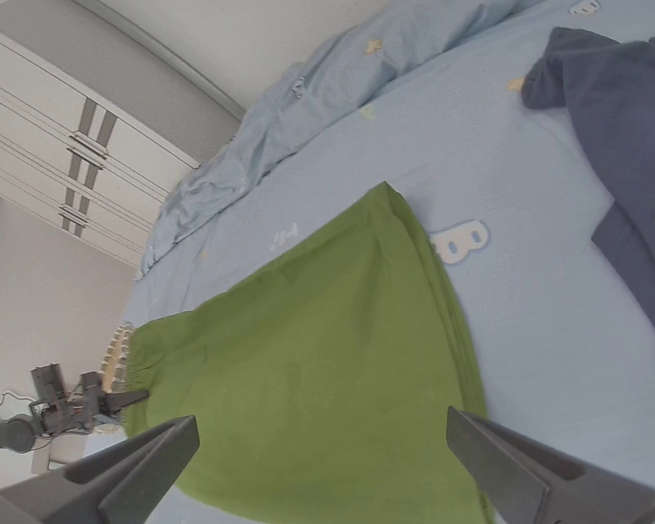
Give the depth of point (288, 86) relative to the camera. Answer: approximately 0.537 metres
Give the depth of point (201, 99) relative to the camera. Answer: approximately 1.319 metres
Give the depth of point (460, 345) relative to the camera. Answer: approximately 0.157 metres
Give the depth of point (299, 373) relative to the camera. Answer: approximately 0.219 metres
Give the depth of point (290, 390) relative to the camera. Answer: approximately 0.218 metres
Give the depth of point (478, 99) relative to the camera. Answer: approximately 0.251 metres
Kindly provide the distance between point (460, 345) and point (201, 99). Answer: approximately 1.715 metres
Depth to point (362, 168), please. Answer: approximately 0.325 metres
